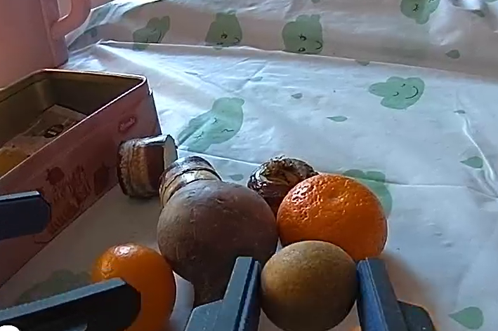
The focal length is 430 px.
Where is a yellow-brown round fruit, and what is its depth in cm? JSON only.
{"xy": [309, 284], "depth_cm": 10.5}
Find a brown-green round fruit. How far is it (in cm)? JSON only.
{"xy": [212, 224], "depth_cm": 15.4}
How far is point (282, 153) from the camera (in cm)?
26.4
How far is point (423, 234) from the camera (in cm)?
19.7
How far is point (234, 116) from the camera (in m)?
0.31
